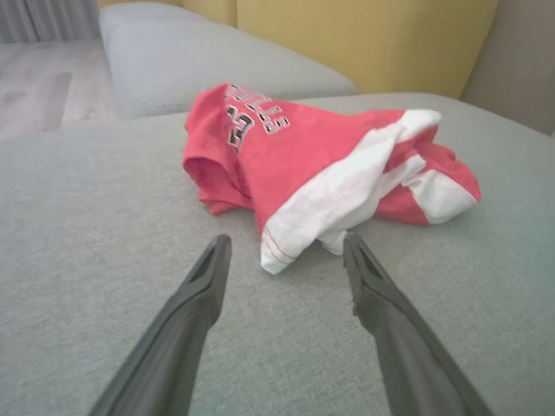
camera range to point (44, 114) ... 133 centimeters
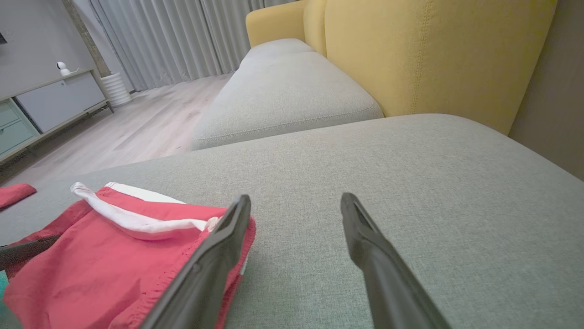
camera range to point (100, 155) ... 159 centimeters
